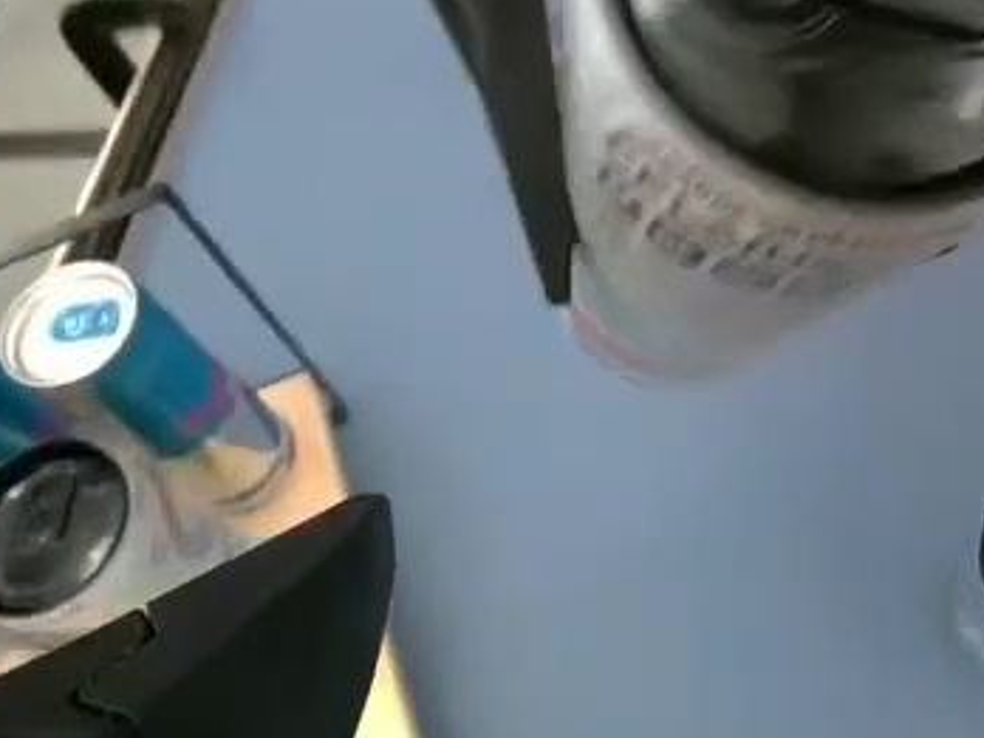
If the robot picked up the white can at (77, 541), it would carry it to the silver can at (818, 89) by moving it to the right in the frame.
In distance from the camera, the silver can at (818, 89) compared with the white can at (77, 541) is closer.
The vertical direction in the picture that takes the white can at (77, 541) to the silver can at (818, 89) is up.
